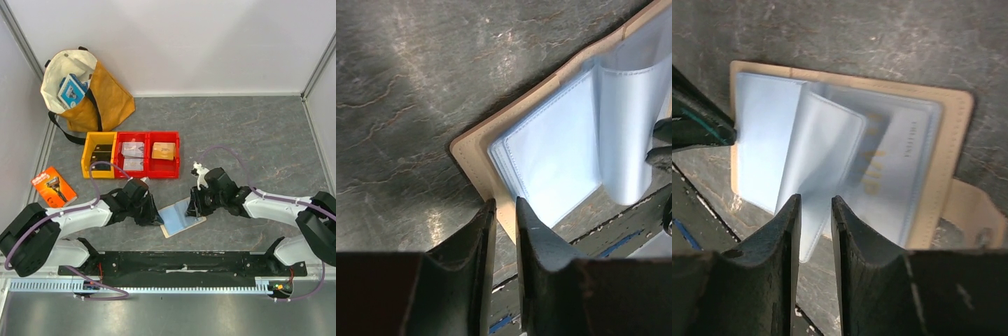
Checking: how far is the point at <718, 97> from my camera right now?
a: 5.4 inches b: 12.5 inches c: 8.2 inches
c
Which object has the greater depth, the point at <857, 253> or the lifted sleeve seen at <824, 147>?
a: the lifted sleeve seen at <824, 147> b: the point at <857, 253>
a
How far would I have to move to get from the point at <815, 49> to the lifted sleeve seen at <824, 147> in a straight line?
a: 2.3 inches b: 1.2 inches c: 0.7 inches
a
